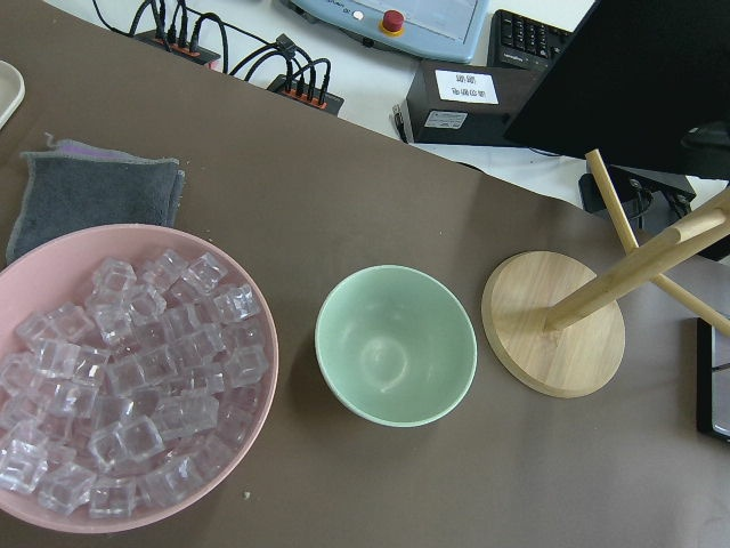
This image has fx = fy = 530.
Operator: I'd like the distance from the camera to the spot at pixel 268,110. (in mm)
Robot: 561mm
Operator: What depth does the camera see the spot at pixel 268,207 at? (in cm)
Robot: 51.4cm
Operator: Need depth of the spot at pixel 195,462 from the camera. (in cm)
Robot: 33.7cm
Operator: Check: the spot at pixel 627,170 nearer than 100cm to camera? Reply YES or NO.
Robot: YES
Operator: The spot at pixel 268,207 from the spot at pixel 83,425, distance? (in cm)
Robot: 24.7cm
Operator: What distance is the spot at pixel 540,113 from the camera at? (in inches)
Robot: 21.3in
